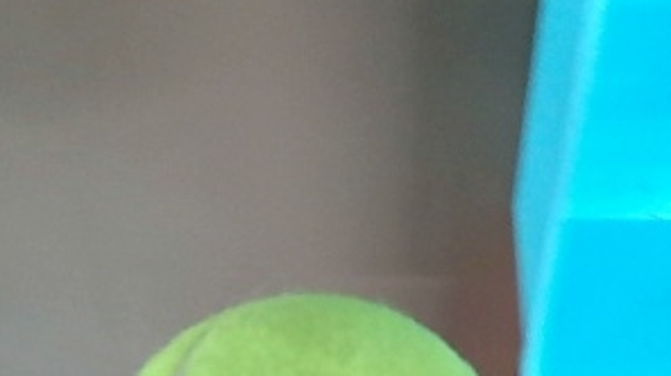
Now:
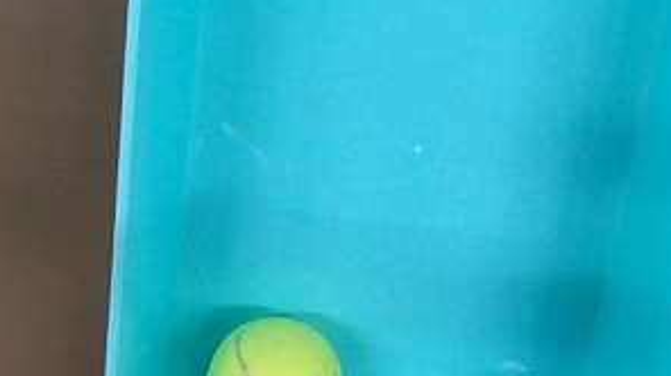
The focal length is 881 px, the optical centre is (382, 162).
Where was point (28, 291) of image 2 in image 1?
[371, 139]
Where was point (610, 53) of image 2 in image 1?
out of view
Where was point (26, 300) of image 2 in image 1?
[369, 148]
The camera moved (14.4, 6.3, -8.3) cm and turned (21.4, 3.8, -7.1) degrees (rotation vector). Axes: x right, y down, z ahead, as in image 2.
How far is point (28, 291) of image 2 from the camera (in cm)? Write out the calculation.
In image 1: (371, 139)
Lens distortion: small
Corrected for the turn = (371, 139) rotated by (-21.4, -3.8, 7.1) degrees = (291, 476)
Parallax in x = 291 - 28 = 263 px
Pixels from centre = 291 - 382 = -91 px
Depth = (focal length * move right - pixels from centre * move ahead) / parallax = (881 * 14.4 - (-91) * (-8.3)) / 263 = (12686.4 - 755.3) / 263 = 11931.1 / 263 = 45.4 cm
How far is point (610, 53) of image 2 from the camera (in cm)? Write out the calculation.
In image 1: out of view, so can't triangulate
Depth by eye: about 42.5 cm
